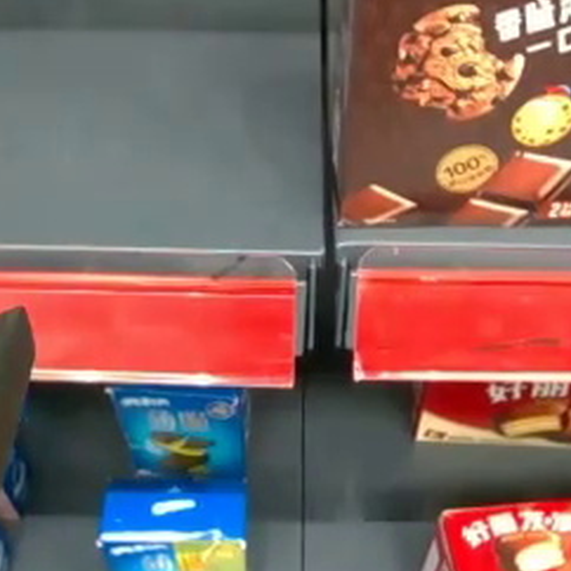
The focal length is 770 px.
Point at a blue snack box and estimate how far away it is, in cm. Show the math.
Pixel: (175, 522)
Edges: (100, 546), (244, 546)
Apparent size = 244 − 100 = 144 px
Real size ≈ 9.3 cm
Distance = focal length × real size ÷ apparent size = 770 × 9.3 ÷ 144 = 49.7 cm
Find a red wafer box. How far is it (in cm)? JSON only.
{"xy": [558, 565], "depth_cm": 49.3}
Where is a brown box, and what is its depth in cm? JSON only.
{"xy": [501, 50], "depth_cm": 20.6}
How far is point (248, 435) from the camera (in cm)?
66.9
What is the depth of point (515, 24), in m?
0.201
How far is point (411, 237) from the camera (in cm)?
25.7
